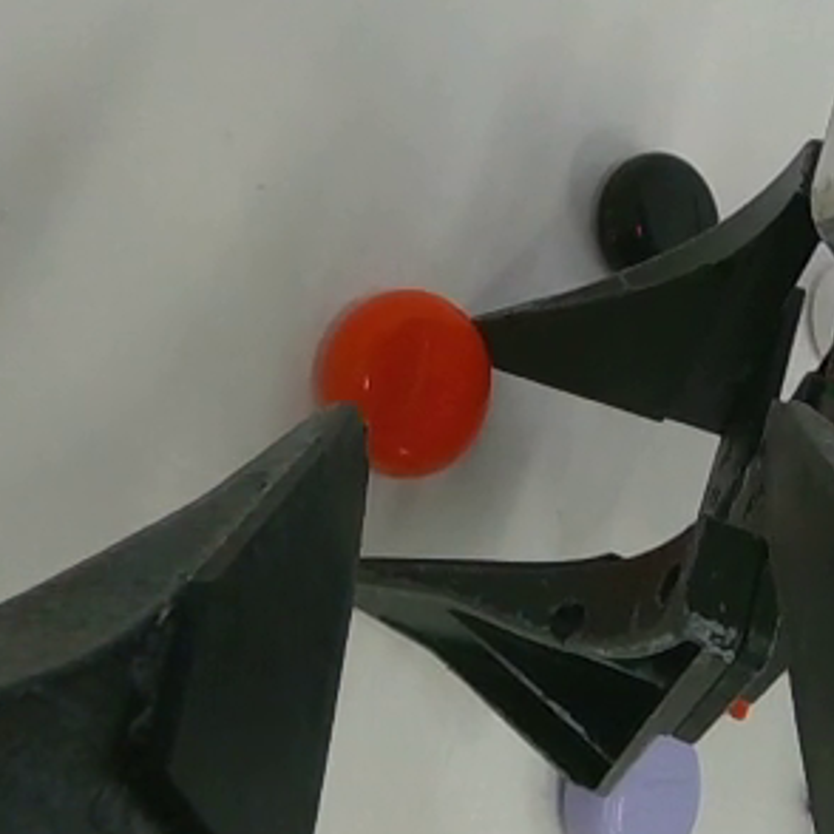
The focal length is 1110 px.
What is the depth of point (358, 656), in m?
0.283
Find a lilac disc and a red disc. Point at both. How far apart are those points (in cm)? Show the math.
Lilac disc: pixel (628, 832), depth ≈ 31.9 cm
Red disc: pixel (407, 358), depth ≈ 28.1 cm
Offset across the image ≈ 15.1 cm
Depth offset = 31.9 - 28.1 = 3.8 cm
Total distance = √(offset across the image² + depth offset²) = √(15.1² + 3.8²) = 15.6 cm
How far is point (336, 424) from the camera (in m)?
0.134
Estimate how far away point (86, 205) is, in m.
0.248
